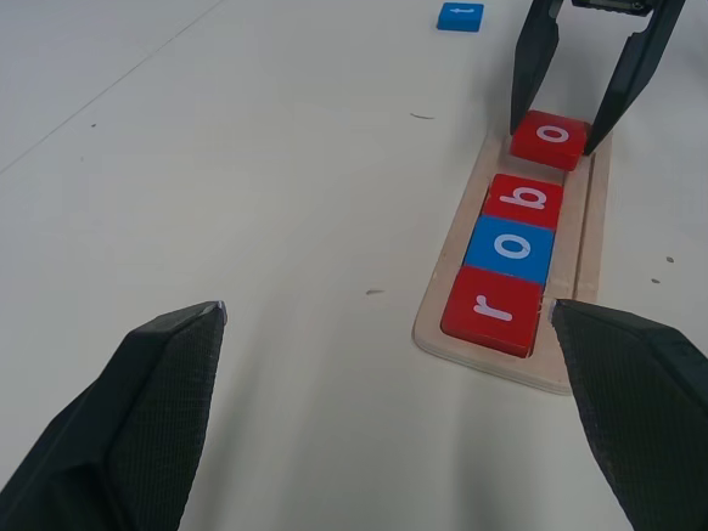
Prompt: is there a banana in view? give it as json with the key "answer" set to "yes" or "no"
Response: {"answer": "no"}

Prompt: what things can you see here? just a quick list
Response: letter blocks, a wooden tray, dark gripper fingers

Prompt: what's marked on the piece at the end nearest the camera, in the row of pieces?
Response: it has a white lowercase r on it.

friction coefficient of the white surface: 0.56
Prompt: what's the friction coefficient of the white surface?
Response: the white surface has a friction coefficient of 0.56.

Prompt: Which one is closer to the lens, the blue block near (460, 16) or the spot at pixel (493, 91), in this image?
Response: the spot at pixel (493, 91)

